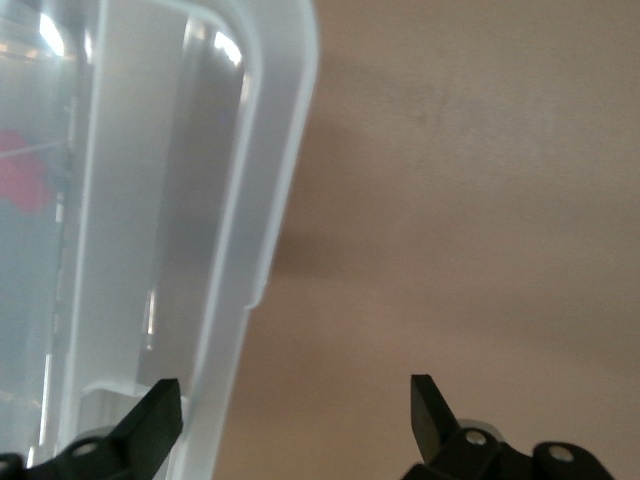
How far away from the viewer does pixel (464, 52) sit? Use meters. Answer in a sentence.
Measured from the camera, pixel (464, 52) is 0.261 meters away.
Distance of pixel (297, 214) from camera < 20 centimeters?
No.
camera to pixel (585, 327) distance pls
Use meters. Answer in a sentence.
Measured from the camera, pixel (585, 327) is 0.315 meters away.
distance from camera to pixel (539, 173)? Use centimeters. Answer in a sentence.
Pixel (539, 173) is at a depth of 28.2 centimeters.
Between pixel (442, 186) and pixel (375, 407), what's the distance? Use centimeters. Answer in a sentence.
Measured in 3D, the distance from pixel (442, 186) to pixel (375, 407) is 20.1 centimeters.
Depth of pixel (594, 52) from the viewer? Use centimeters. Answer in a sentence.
From where the picture was taken, pixel (594, 52) is about 25.8 centimeters away.
